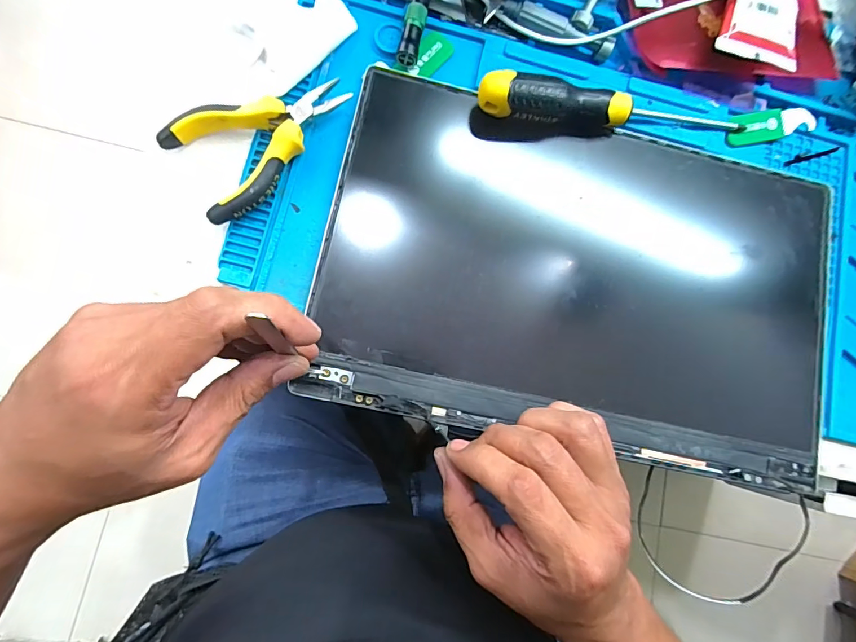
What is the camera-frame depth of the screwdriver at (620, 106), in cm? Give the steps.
Opposite edges: (477, 98), (740, 125)
Real size parallel to the image plane ≈ 18.4 cm
Apparent size = sqrt((740 - 477)^2 + (125 - 98)^2) = 264 px
Focal length ≈ 430 px
Depth = focal length * real size / apparent size = 430 * 18.4 / 264 = 30.0 cm
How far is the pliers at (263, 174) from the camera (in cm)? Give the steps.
Opposite edges: (157, 142), (352, 94)
Real size parallel to the image plane ≈ 13.0 cm
Apparent size = sqrt((352 - 157)^2 + (142 - 94)^2) = 201 px
Depth = focal length * real size / apparent size = 430 * 13.0 / 201 = 27.8 cm
